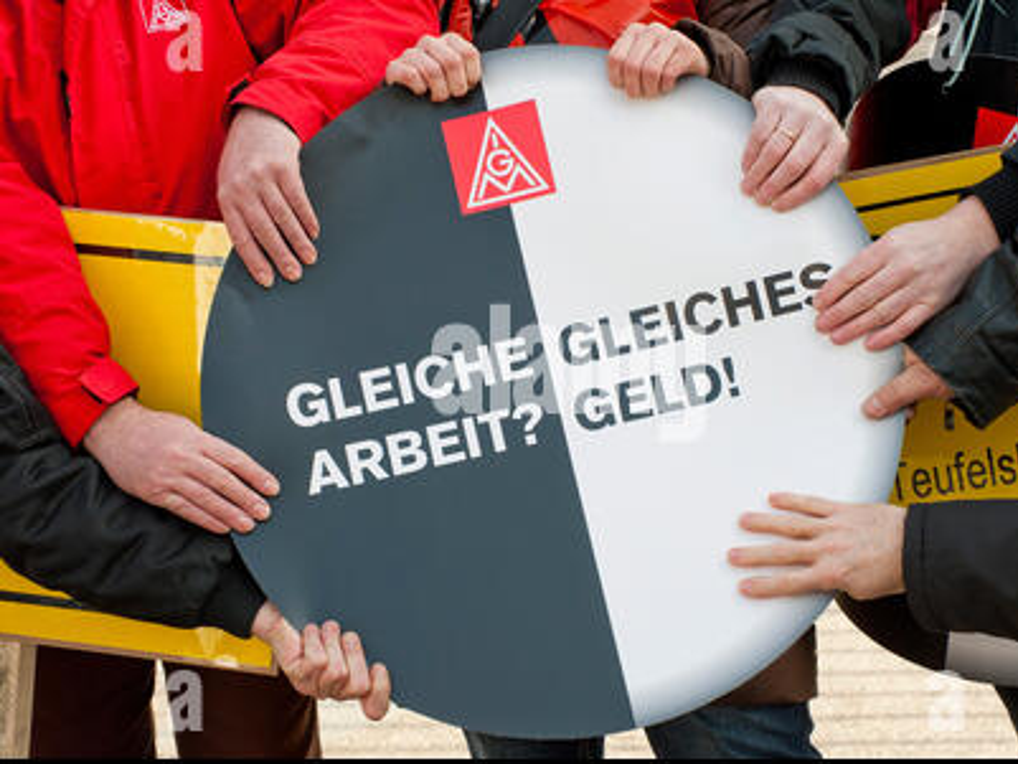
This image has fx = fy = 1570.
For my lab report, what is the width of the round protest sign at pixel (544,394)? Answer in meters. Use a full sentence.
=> The round protest sign at pixel (544,394) has a width of 0.70 meters.
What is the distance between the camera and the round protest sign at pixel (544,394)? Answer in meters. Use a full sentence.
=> The round protest sign at pixel (544,394) sits 1.59 meters from the camera.
